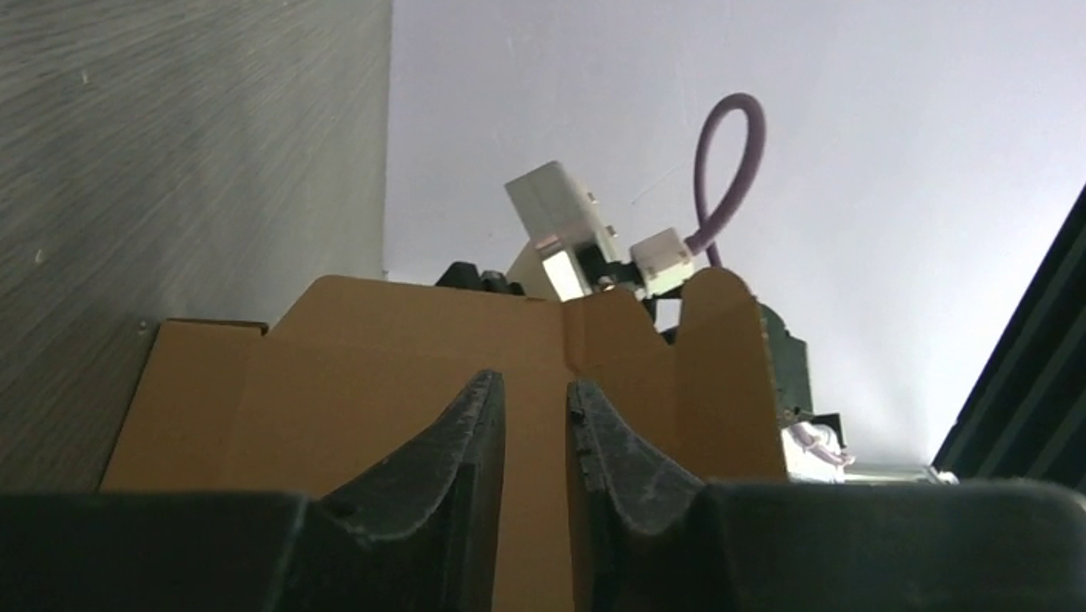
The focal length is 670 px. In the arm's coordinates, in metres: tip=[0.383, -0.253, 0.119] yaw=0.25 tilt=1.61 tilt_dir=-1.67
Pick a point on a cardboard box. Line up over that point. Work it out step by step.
Cardboard box: pixel (267, 410)
Spot straight below the gripper: (23, 366)
Error right in the picture ≈ -0.056 m (as if seen from straight overhead; perspective puts the point's pixel right of the landing spot)
Error up in the picture ≈ -0.002 m
Picture right, in the arm's axes = (cos(yaw), sin(yaw)) = (cos(0.25), sin(0.25)) = (0.969, 0.247)
Picture up, in the arm's axes = (-sin(yaw), cos(yaw)) = (-0.247, 0.969)
Move = error right * picture right + error up * picture up = -0.056 * (0.969, 0.247) + (-0.002) * (-0.247, 0.969) = (-0.054, -0.016) m
Target = tip + move = (0.383, -0.253) + (-0.054, -0.016) = (0.329, -0.269) m
Distance to move = sqrt((-0.054)^2 + (-0.016)^2) = 0.056 m
Lined up before moving (within 0.02 m)? 0.056 >= 0.02, so no
